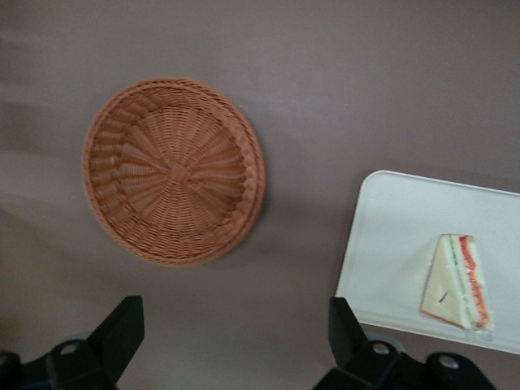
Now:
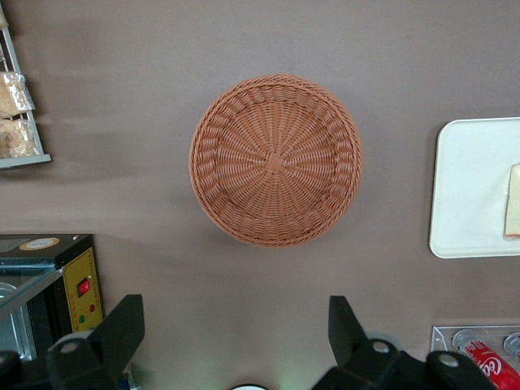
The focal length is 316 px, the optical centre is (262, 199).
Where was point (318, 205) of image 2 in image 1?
[218, 229]
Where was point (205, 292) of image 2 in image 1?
[91, 293]
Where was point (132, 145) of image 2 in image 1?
[42, 123]
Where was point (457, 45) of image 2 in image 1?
[398, 89]
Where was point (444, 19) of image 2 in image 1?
[388, 58]
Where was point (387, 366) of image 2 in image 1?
on the gripper
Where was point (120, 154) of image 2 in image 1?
[28, 129]
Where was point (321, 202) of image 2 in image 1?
[221, 226]
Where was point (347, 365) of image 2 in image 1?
on the gripper
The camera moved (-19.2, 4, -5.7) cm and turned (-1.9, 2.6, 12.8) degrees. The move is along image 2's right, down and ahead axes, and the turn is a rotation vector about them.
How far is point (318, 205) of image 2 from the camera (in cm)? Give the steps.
Same point in image 1: (218, 229)
Lens distortion: small
With the camera's turn undone = (218, 229) rotated by (1.9, -2.6, -12.8) degrees = (210, 229)
Disparity in x = 210 - 318 = -108 px
Pixels from centre = 210 - 262 = -52 px
Depth = (focal length × move right - pixels from centre × move ahead) / disparity = (316 × (-19.2) - (-52) × (-5.7)) / (-108) = (-6067.2 - 296.4) / (-108) = -6363.6 / (-108) = 58.9 cm
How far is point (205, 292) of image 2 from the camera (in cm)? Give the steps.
Same point in image 1: (91, 293)
Lens distortion: small
With the camera's turn undone = (91, 293) rotated by (1.9, -2.6, -12.8) degrees = (99, 321)
Disparity in x = 99 - 205 = -106 px
Pixels from centre = 99 - 262 = -163 px
Depth = (focal length × move right - pixels from centre × move ahead) / disparity = (316 × (-19.2) - (-163) × (-5.7)) / (-106) = (-6067.2 - 929.1) / (-106) = -6996.3 / (-106) = 66.0 cm
